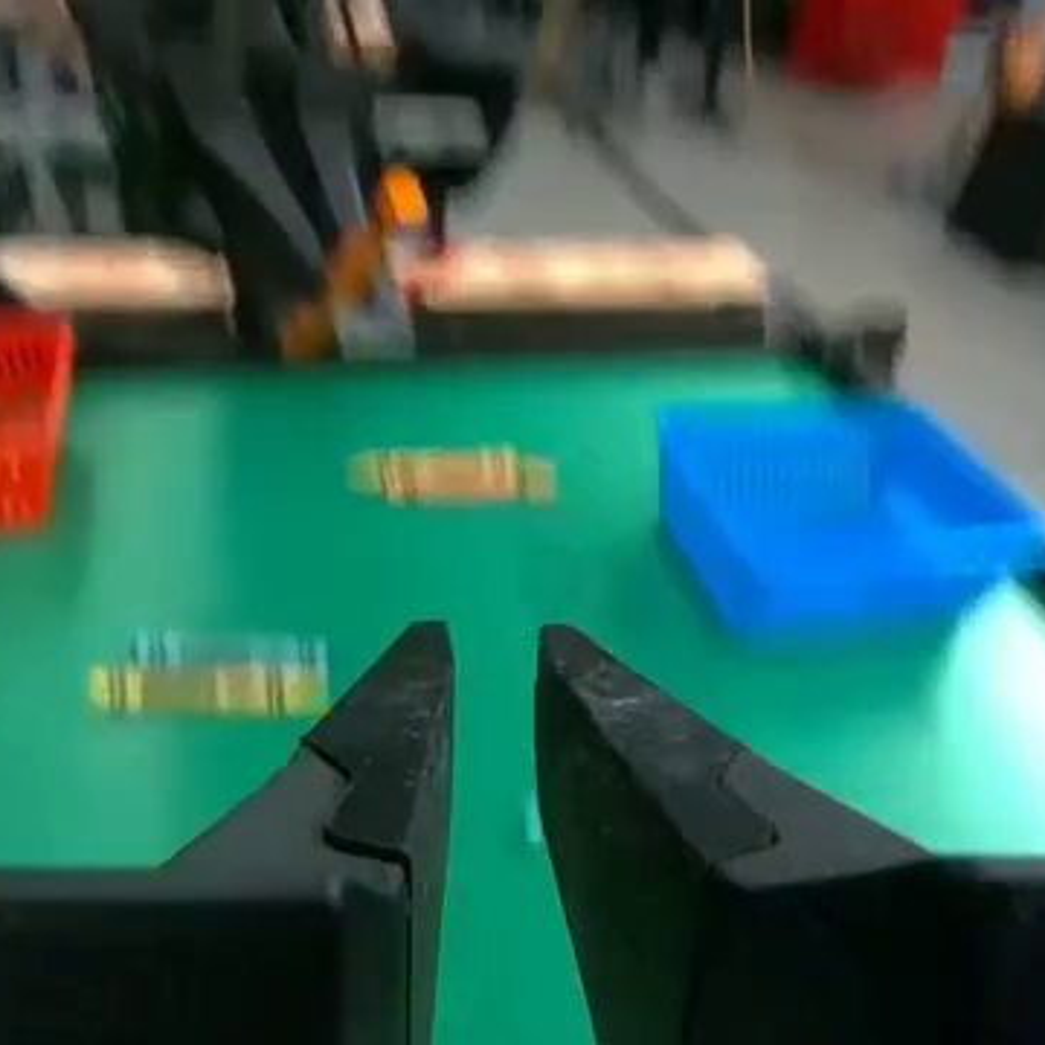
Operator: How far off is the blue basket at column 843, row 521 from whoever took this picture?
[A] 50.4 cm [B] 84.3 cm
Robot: [A] 50.4 cm
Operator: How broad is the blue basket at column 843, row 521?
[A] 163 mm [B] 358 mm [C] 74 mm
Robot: [A] 163 mm
